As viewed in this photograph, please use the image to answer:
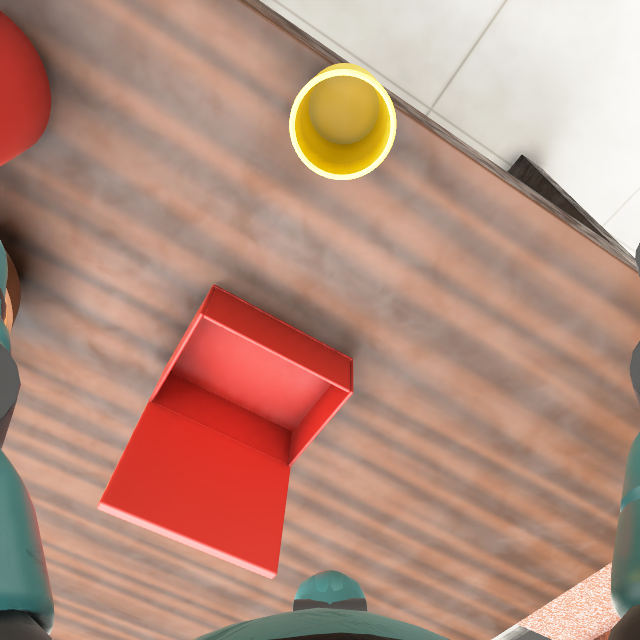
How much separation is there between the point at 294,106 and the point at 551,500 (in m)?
0.446

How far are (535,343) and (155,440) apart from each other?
30.5 centimetres

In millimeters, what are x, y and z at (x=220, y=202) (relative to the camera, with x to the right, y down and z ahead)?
(-71, -84, 385)

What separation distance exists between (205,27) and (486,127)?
849 millimetres

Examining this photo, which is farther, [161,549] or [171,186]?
[161,549]

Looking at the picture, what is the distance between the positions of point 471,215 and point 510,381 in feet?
0.510

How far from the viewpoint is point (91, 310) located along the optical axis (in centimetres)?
43.9

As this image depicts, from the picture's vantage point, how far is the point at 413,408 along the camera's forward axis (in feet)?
1.562

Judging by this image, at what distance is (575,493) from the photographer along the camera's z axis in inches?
20.54

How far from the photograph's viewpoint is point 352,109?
339 mm

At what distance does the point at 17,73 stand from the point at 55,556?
52.9 cm

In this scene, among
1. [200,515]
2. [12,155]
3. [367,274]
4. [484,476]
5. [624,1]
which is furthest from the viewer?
[624,1]

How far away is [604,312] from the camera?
1.365 ft

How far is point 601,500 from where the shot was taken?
52.5 centimetres

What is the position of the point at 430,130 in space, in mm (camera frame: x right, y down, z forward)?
(72, -124, 353)

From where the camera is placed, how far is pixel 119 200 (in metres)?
0.388

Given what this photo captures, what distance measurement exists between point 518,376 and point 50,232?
0.387 meters

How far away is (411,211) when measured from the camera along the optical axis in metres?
0.381

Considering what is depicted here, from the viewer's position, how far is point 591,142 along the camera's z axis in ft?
3.471

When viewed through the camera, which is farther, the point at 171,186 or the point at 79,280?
the point at 79,280

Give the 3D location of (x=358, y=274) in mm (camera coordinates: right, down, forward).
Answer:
(29, -34, 410)

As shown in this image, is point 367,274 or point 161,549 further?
point 161,549

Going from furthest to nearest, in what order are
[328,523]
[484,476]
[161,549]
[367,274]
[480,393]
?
[161,549], [328,523], [484,476], [480,393], [367,274]
